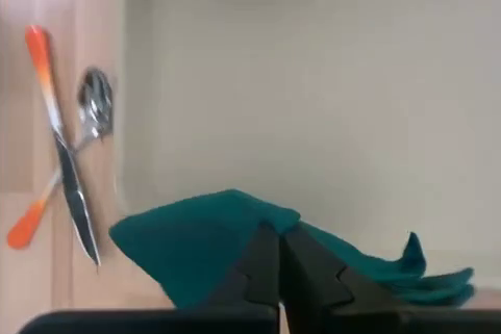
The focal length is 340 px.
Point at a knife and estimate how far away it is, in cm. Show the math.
Position in the image: (36, 34)
Endpoints: (33, 25), (92, 259)
Apparent span = √((92 − 33)² + (259 − 25)²) = 241 px
True span ≈ 22.9 cm
Distance from the camera = focal length × true span ÷ apparent span = 340 × 22.9 ÷ 241 = 32.3 cm
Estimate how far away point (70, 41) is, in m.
0.31
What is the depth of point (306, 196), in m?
0.27
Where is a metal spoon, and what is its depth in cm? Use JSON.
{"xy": [94, 94], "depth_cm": 29.0}
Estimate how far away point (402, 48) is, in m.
0.25
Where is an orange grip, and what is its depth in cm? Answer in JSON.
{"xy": [20, 234], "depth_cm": 33.0}
